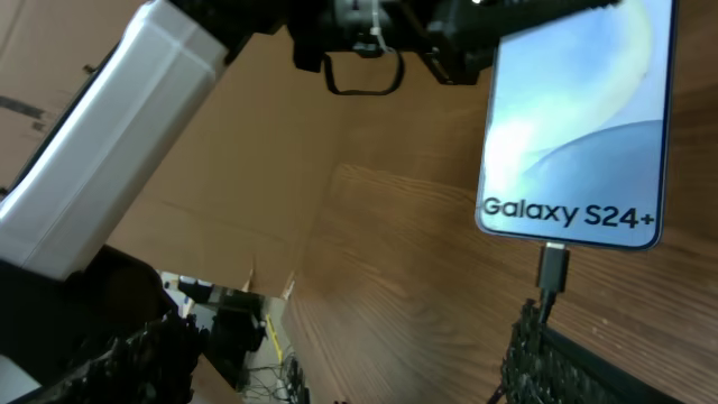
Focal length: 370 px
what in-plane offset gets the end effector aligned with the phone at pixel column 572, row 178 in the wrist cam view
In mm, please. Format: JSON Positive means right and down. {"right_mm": 99, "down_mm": -11}
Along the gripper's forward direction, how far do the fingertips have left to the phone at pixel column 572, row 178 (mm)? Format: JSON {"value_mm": 85}
